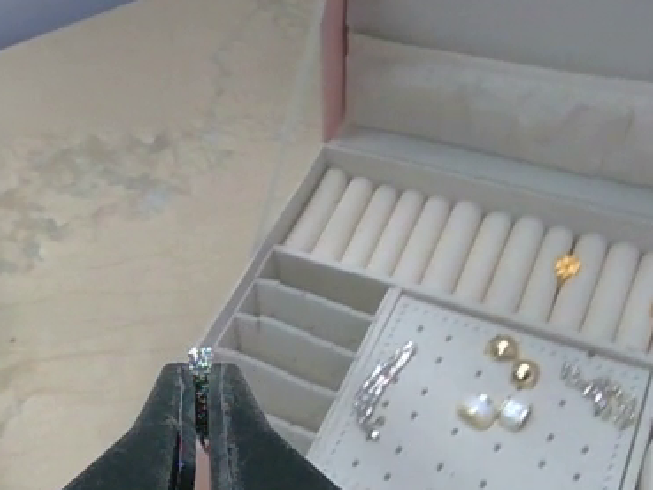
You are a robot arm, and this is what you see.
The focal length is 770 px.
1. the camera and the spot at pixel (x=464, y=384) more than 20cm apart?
Yes
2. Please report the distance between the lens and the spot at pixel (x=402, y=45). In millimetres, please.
The spot at pixel (x=402, y=45) sits about 368mm away.
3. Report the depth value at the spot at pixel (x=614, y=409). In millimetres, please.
The depth is 304mm.
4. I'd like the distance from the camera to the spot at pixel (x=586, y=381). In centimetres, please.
I'd say 31.3cm.
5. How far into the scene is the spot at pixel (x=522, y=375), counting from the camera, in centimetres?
Maybe 31.6cm.
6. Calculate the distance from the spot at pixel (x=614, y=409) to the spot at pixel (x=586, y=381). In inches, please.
My estimate is 0.6in.
